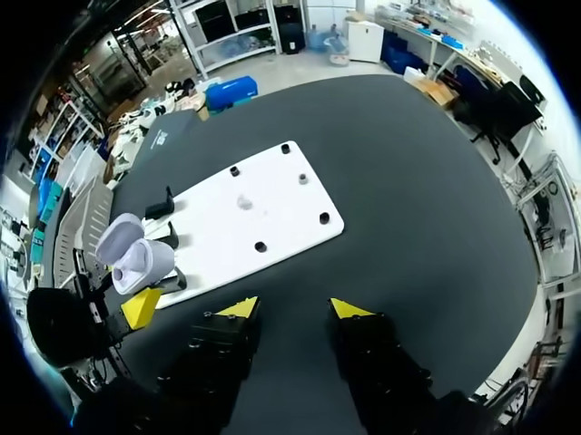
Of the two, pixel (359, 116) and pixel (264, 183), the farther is pixel (359, 116).
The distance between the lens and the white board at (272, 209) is 24 cm.
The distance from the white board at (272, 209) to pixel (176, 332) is 22 cm.
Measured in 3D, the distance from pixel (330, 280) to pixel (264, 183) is 15 cm.
